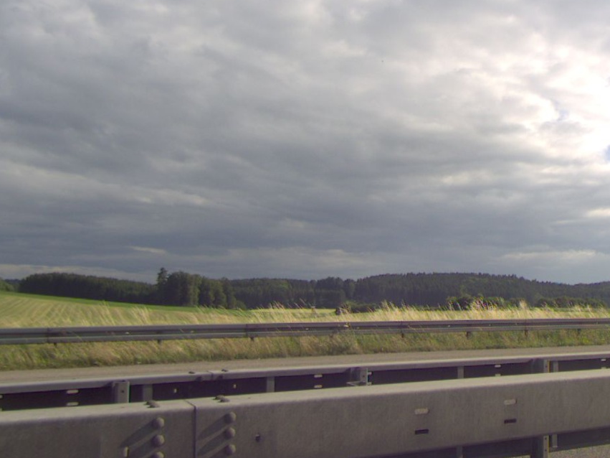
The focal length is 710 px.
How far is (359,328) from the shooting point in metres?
17.7

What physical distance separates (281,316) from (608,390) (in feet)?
27.2

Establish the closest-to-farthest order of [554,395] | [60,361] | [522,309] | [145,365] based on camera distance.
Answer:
[554,395]
[145,365]
[60,361]
[522,309]

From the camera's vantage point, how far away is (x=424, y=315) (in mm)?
17952

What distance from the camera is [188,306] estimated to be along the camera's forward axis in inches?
662

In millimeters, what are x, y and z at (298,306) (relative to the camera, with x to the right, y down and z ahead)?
(-115, 1801, 17138)

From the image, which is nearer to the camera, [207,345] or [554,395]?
[554,395]

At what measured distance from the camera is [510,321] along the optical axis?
1897cm

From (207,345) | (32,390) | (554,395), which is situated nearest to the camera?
(554,395)

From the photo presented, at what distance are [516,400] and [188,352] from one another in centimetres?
805

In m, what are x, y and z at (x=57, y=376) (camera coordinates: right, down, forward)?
(-3.86, 2.27, 11.84)

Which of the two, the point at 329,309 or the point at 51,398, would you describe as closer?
the point at 51,398

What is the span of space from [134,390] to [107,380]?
1015 mm

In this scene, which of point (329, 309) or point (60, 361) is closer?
point (60, 361)

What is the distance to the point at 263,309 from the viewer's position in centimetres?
1662

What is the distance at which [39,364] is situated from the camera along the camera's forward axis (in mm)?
14048

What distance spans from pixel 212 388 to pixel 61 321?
5553 millimetres

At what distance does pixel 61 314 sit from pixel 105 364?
2501 mm

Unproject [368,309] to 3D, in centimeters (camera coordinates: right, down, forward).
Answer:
(168, 203, 1841)

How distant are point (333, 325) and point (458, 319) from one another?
3.64 metres

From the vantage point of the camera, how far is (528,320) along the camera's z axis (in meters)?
19.2

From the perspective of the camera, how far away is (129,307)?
1622 centimetres

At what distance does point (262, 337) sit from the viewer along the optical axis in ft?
53.9
